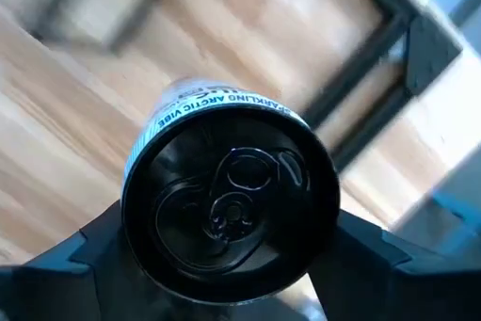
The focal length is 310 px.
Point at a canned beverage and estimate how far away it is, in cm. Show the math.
Position in the image: (231, 195)
Endpoints: (186, 298), (271, 99)
Apparent size = sqrt((271 - 186)^2 + (298 - 99)^2) = 216 px
Actual size ≈ 5.6 cm
Distance = focal length * actual size / apparent size = 310 * 5.6 / 216 = 8.0 cm
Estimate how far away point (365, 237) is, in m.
0.070
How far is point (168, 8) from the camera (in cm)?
29.0
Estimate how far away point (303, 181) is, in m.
0.078
